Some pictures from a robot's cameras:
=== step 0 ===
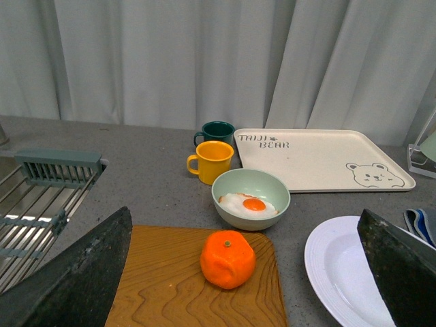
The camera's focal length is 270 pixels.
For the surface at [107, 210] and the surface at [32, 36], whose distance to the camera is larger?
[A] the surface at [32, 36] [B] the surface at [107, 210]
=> A
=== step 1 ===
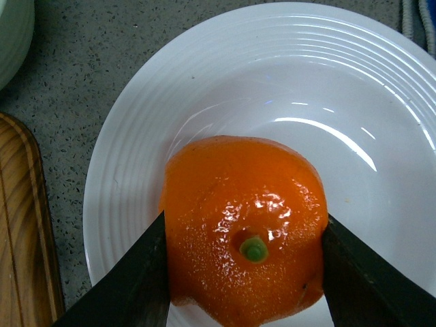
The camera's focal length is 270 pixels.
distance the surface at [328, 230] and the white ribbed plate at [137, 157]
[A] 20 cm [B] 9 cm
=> B
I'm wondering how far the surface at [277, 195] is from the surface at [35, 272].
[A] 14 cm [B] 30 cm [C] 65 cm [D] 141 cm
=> A
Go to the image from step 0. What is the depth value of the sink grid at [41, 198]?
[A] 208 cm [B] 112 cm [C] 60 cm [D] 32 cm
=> C
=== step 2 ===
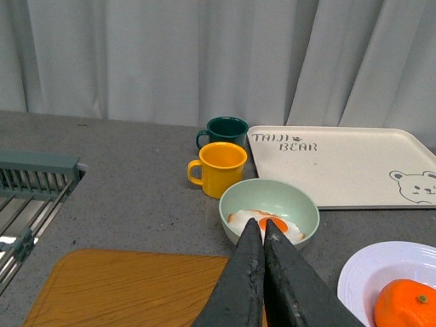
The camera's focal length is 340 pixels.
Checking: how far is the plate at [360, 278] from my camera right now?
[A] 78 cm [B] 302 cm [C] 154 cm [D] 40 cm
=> D
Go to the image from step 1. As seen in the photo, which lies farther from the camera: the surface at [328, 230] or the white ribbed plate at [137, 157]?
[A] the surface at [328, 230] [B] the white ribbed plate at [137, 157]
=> B
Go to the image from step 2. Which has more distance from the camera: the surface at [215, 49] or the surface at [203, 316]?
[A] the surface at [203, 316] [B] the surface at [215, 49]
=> B
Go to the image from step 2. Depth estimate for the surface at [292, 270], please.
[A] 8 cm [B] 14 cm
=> A
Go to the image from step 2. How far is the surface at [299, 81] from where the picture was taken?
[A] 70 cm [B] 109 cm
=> A
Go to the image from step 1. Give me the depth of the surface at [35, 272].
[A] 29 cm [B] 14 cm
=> B
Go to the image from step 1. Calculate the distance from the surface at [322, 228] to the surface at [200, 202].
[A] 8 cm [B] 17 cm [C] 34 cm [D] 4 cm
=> D
